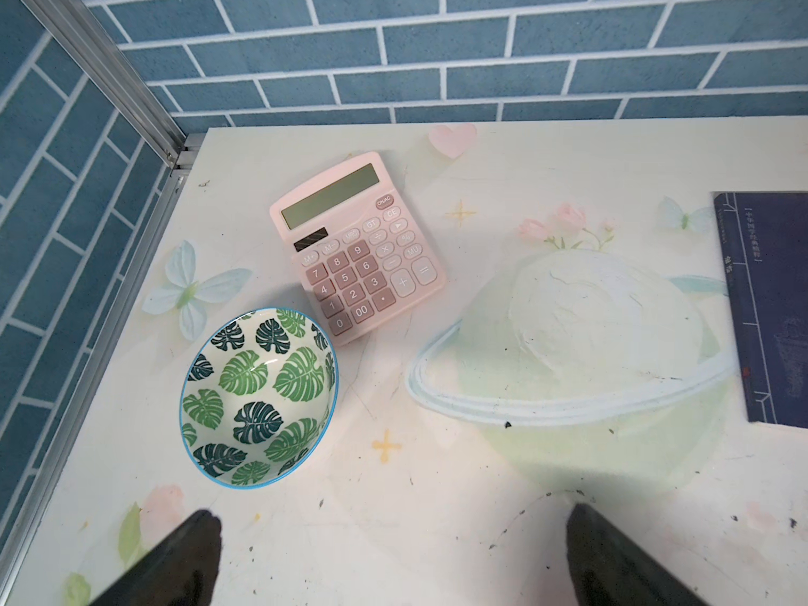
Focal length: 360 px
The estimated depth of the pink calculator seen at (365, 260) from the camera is 33 centimeters.
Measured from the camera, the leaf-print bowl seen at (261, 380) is 31 centimeters away.
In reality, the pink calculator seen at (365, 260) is 12 centimeters wide.
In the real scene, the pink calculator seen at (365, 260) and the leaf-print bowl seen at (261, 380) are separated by 13 centimeters, point to point.
